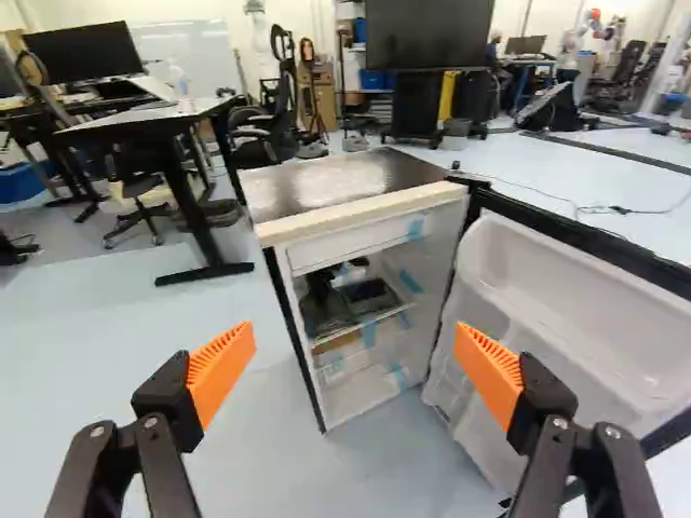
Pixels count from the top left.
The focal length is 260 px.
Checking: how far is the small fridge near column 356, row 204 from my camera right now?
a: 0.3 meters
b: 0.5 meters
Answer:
b
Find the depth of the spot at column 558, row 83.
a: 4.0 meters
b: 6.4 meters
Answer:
a
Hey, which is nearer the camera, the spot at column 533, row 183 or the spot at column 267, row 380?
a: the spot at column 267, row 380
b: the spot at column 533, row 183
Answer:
a
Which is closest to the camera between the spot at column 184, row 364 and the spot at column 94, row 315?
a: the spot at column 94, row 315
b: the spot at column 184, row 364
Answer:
b
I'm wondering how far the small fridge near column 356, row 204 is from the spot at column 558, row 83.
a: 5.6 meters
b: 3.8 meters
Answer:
a
